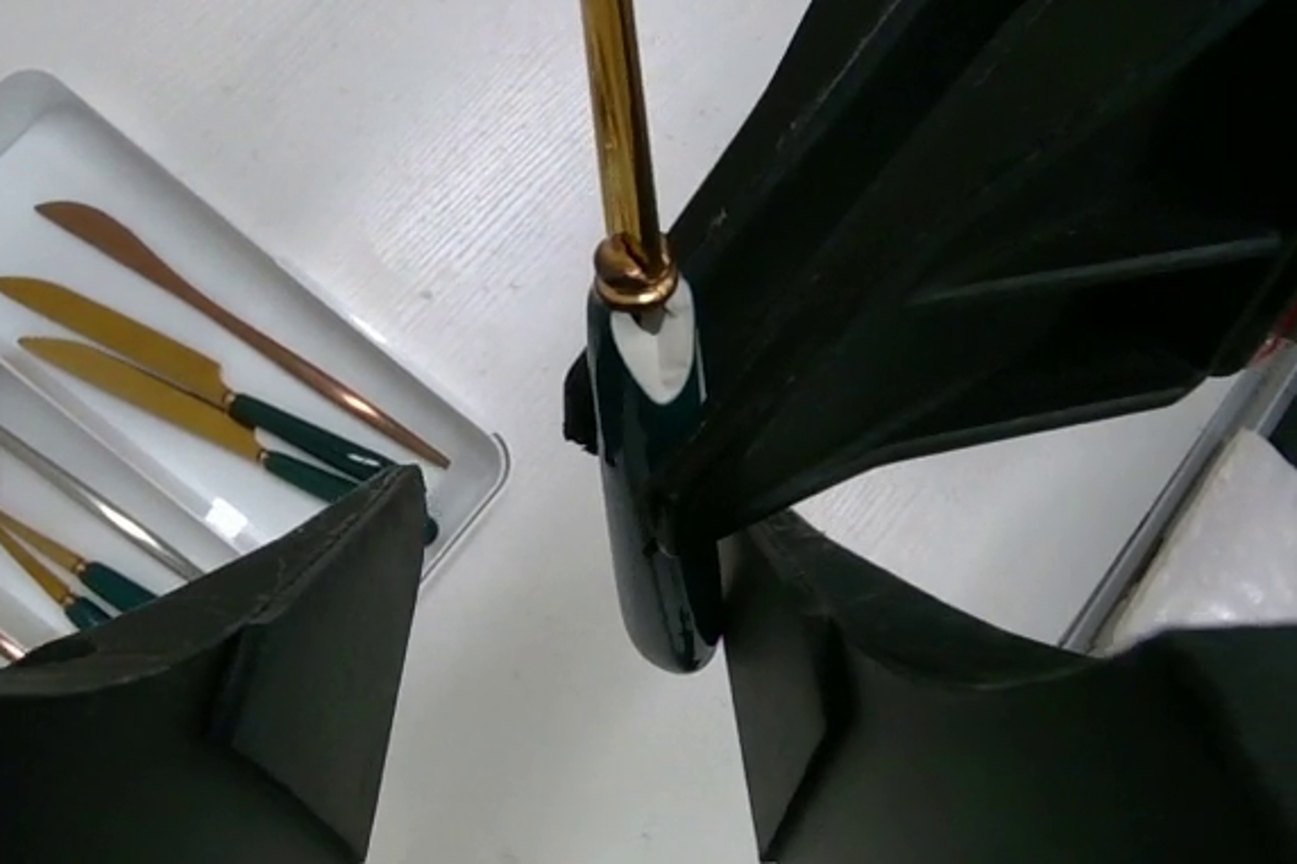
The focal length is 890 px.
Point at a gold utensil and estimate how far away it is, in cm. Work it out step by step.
Position in the image: (100, 230)
Opposite edges: (56, 202), (439, 449)
Size in the image = √((439 - 56)² + (449 - 202)²) = 456 px
Physical size ≈ 20.0 cm
Depth = focal length × physical size / size in the image = 890 × 20.0 / 456 = 39.0 cm
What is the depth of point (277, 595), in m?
0.09
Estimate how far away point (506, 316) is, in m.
0.42
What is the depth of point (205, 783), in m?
0.07
